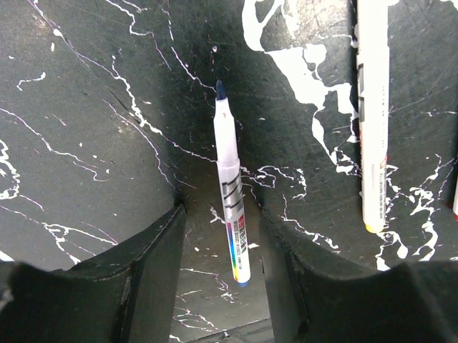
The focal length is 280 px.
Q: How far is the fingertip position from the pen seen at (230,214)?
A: Roughly 1.4 centimeters.
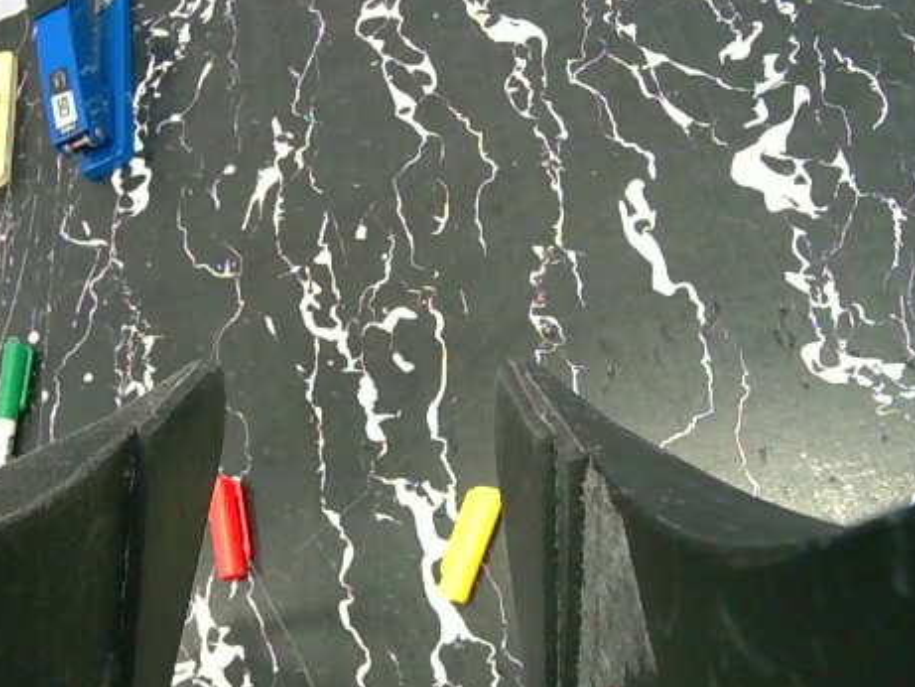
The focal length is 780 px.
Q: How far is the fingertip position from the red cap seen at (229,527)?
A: Roughly 19.5 centimeters.
